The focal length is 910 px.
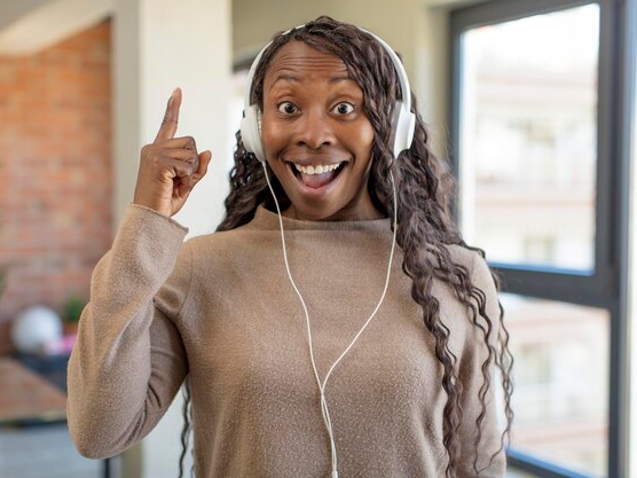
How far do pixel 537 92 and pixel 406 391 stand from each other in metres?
4.01

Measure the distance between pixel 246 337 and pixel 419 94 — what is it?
2.26 m

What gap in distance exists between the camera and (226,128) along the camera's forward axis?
2.99 m

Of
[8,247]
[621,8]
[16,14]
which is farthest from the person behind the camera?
[8,247]

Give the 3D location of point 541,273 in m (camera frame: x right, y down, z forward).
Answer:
(0.74, 0.11, 3.00)

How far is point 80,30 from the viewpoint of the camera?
5.49 m

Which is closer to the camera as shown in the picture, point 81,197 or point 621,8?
point 621,8

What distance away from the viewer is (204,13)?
294 centimetres

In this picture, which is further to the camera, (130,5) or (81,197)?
(81,197)

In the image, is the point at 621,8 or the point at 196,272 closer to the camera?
the point at 196,272

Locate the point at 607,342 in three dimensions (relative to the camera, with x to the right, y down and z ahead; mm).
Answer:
(889, 317, 2794)

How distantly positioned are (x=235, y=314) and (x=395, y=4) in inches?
91.0

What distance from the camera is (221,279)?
49.8 inches

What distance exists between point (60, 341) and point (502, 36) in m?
2.97

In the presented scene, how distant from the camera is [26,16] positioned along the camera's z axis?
168 inches

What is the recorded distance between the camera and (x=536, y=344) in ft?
16.8

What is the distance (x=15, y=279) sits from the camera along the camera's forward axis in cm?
533

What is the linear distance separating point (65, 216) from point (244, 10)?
76.8 inches

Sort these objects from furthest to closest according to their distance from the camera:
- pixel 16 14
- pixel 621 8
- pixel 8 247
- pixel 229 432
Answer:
1. pixel 8 247
2. pixel 16 14
3. pixel 621 8
4. pixel 229 432

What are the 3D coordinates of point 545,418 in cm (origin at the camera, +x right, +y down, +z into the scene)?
(121, 96, 485)

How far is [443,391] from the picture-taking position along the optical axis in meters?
1.23

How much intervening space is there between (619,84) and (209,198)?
1.31 m

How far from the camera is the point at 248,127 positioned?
1.27 metres
